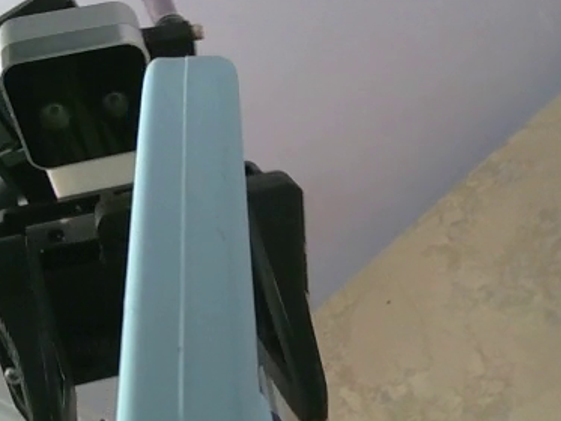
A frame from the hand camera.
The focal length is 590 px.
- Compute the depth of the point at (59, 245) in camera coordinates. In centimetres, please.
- 19.3 cm.
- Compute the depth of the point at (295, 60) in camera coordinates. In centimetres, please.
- 71.4 cm.
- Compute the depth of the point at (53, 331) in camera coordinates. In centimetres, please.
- 18.5 cm.
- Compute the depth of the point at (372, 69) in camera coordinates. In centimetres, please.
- 73.0 cm.
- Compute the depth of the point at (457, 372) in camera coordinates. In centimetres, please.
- 52.4 cm.
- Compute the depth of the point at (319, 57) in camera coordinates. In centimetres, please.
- 71.6 cm.
